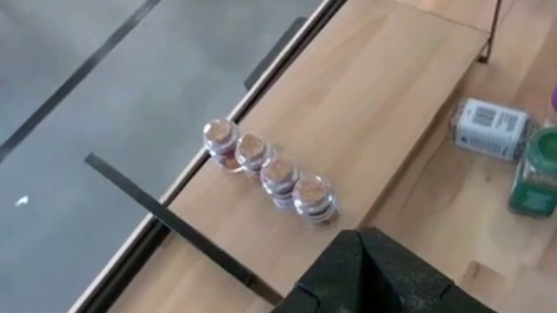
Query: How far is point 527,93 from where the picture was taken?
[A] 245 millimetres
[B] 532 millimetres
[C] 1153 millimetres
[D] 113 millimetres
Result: [B] 532 millimetres
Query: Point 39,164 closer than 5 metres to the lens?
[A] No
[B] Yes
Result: [B] Yes
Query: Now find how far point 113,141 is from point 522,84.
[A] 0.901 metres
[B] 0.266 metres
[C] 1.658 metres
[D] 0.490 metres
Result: [C] 1.658 metres
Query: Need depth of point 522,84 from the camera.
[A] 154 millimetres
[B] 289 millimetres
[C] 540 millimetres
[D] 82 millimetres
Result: [C] 540 millimetres
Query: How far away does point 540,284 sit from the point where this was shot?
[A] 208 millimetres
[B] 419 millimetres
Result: [B] 419 millimetres
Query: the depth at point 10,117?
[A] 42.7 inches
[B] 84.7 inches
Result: [B] 84.7 inches
